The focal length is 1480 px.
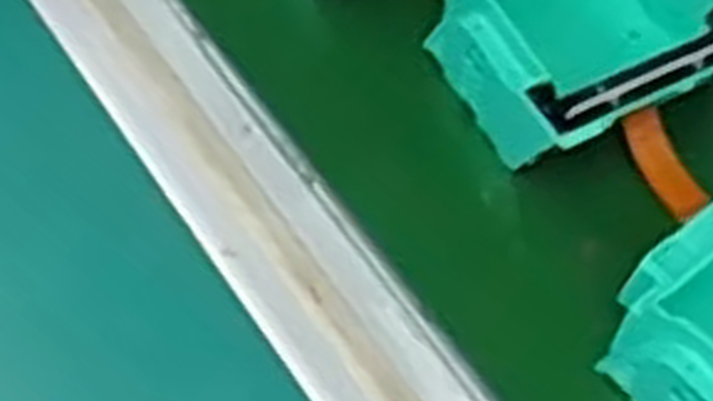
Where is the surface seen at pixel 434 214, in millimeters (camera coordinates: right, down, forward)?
(23, 4, 442)

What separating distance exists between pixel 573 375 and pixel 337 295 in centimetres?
6.8

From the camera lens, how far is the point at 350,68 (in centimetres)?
47.1

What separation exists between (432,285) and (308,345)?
43mm

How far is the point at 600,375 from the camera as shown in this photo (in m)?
0.41

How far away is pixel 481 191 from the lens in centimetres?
44.5

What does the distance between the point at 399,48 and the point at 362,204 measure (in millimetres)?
58

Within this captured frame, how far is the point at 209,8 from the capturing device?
484mm

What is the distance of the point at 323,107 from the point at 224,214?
0.179 feet

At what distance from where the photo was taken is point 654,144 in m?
0.44

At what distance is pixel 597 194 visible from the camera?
43.9cm

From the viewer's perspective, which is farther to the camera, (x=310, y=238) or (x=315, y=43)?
(x=315, y=43)

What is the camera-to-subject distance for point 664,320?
383 millimetres

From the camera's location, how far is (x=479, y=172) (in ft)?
1.47

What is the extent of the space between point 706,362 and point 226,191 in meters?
0.14

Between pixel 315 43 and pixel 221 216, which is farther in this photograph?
pixel 315 43

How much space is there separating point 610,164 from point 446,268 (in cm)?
5.8

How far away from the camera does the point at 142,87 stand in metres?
0.45

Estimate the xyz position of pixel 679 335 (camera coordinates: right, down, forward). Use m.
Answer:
(0.082, 0.034, 0.383)

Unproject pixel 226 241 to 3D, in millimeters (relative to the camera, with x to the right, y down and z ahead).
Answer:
(-38, 12, 426)
